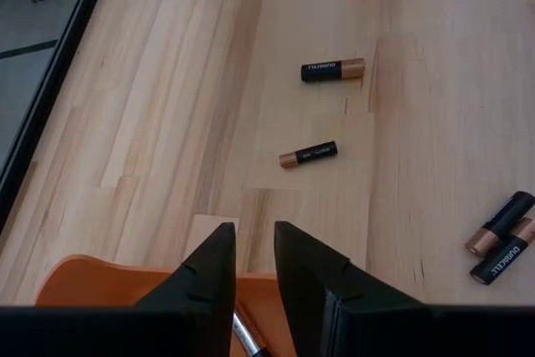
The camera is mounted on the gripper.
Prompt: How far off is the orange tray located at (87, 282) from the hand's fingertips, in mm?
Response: approx. 157 millimeters

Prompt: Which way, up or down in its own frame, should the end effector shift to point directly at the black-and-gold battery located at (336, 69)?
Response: up

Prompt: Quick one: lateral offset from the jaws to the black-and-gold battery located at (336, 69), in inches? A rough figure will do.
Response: right 3 inches

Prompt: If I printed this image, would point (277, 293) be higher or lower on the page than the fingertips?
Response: lower

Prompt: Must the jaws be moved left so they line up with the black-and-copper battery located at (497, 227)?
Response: nope

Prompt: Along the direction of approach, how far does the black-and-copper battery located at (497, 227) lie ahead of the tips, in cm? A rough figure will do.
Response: approx. 6 centimeters

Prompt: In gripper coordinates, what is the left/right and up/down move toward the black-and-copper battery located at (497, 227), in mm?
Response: right 145 millimeters, down 30 millimeters

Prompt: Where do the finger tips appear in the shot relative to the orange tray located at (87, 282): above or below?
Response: above

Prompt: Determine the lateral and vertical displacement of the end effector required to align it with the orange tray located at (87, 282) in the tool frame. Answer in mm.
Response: left 102 millimeters, down 84 millimeters

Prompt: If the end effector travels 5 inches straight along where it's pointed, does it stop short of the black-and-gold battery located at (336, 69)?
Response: yep

